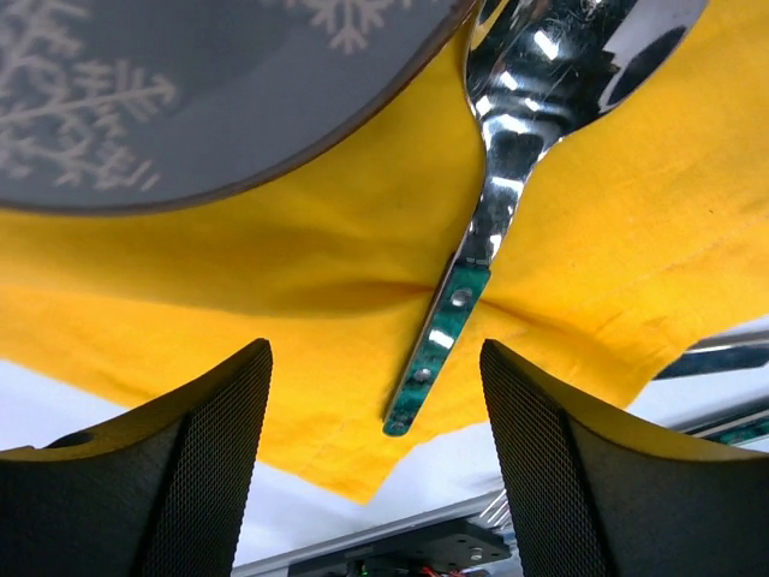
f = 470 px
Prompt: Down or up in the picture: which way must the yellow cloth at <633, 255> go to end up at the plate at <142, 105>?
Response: Up.

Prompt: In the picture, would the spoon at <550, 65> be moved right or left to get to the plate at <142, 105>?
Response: Left.

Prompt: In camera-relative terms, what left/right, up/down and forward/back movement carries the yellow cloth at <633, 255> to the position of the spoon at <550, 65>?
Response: Left by 42mm, up by 36mm and back by 46mm.

